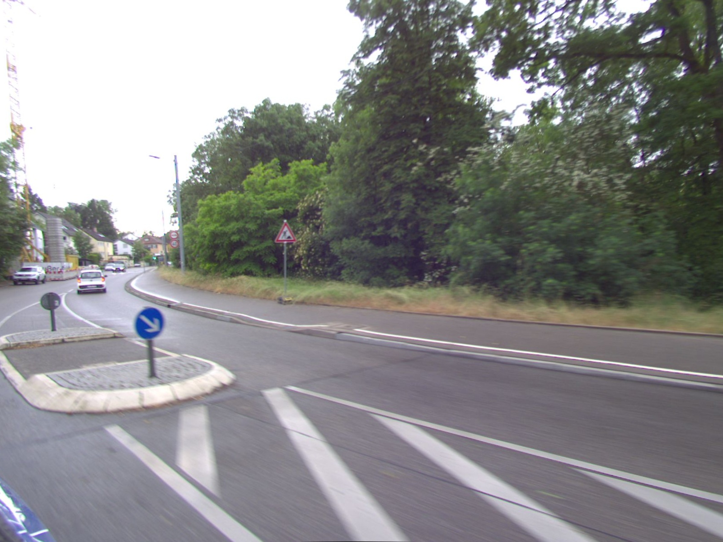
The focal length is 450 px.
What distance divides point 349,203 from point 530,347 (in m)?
12.6

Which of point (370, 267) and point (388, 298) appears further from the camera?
point (370, 267)

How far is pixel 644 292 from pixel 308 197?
54.0 ft

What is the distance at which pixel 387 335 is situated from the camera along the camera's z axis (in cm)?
993

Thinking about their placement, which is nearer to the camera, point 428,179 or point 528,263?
point 528,263

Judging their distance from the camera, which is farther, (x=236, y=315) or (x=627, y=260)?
(x=236, y=315)

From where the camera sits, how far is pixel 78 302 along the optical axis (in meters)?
23.3

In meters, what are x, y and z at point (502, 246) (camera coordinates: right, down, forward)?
(4.29, -0.72, 13.71)

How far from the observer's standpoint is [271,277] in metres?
25.7

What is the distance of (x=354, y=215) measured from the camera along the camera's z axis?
19.9 m

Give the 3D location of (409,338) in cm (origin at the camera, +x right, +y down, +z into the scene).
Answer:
(103, 139, 966)

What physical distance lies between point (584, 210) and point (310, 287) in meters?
11.3

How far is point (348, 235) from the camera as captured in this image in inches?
801

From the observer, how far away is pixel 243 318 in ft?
46.1

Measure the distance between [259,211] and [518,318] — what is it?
16966mm

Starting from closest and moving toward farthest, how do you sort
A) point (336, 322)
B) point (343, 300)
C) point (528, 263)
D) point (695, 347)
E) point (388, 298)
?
1. point (695, 347)
2. point (336, 322)
3. point (528, 263)
4. point (388, 298)
5. point (343, 300)

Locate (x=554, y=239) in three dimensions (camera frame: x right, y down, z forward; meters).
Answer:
(5.74, -0.91, 13.46)

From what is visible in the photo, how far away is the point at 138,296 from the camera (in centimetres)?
2508

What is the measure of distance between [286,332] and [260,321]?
83.3 inches

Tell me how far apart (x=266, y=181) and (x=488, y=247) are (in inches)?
787

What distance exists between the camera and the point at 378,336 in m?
9.84

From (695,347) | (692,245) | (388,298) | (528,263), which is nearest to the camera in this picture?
(695,347)

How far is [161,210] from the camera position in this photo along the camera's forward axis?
2480 inches
